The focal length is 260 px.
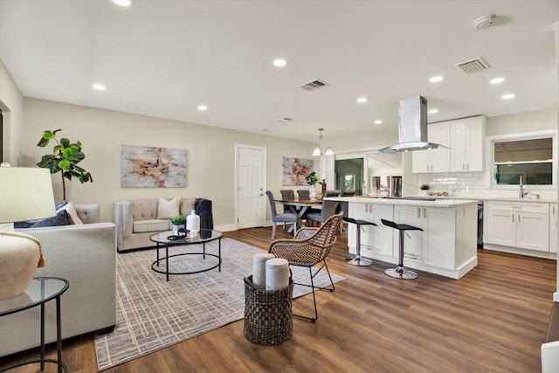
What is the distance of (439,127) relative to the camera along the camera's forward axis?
5410mm

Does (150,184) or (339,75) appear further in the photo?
(150,184)

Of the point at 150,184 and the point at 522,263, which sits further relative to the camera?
the point at 150,184

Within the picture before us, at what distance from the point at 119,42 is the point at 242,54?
3.87ft

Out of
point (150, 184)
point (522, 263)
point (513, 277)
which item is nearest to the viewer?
point (513, 277)

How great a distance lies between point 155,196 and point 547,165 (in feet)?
23.9

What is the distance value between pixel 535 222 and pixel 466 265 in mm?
1904

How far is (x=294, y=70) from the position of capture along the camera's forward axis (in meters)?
3.15

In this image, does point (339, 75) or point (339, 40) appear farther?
point (339, 75)

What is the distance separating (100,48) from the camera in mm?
2662

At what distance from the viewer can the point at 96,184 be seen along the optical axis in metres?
4.69

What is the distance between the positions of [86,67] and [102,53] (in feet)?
1.65

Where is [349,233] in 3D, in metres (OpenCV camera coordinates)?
(1.16, 0.78, 4.36)

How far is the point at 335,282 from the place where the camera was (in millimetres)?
3025

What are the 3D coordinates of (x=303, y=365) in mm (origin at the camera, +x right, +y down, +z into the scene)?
(150, 1119, 1653)

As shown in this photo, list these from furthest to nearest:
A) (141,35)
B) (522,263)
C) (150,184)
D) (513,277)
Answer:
(150,184), (522,263), (513,277), (141,35)

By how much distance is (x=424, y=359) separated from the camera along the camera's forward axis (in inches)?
67.7

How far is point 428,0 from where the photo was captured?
1.96 m

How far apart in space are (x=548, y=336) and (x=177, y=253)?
4143 mm

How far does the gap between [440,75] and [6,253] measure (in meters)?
4.13

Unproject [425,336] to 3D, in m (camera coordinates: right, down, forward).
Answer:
(1.09, 1.12, 1.97)

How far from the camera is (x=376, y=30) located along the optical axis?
91.8 inches

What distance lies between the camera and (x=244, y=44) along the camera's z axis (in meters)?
2.59
